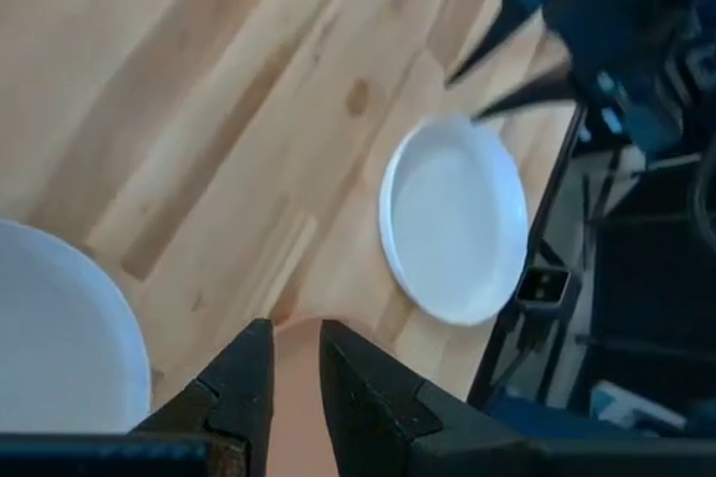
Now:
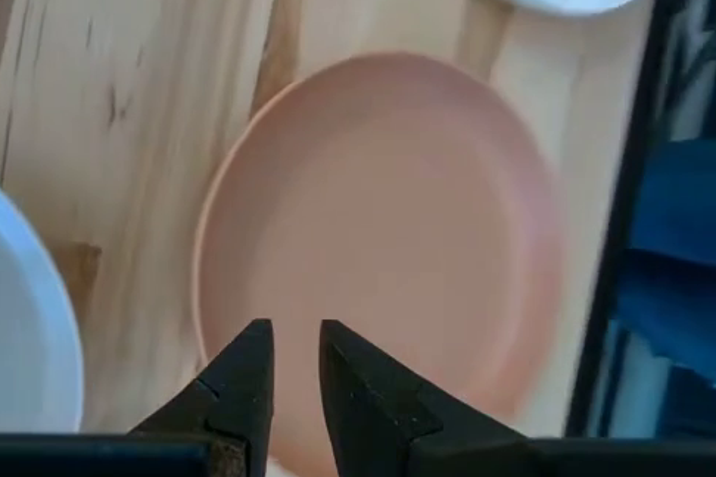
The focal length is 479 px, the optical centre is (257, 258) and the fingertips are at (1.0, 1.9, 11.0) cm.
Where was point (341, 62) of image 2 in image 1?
[319, 317]
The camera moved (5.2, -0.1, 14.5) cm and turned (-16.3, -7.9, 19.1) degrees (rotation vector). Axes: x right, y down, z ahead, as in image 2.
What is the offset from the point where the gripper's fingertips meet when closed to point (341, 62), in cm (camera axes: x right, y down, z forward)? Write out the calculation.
Same point in image 1: (319, 317)
Lens distortion: small
Corrected for the turn = (319, 317) rotated by (16.3, 7.9, -19.1) degrees = (382, 146)
Disparity in y = 146 - 62 = 84 px
Pixels from centre = 146 - 258 = -112 px
Depth = (focal length * move down - pixels from centre * move ahead) / disparity = (479 * (-0.1) - (-112) * 14.5) / 84 = (-47.9 - (-1624)) / 84 = 1576.1 / 84 = 18.8 cm
Right of the camera = (x - centre x) * depth / focal length = (341 - 257) * 18.8 / 479 = 3.3 cm
Down from the camera = (y - centre y) * depth / focal length = (62 - 258) * 18.8 / 479 = -7.7 cm
From the fingertips = (right, down, depth) - fingertips = (3.3, -7.7, 18.8) - (1.0, 1.9, 11.0) = (2.3, -9.6, 7.8) cm
Between the fingers? no
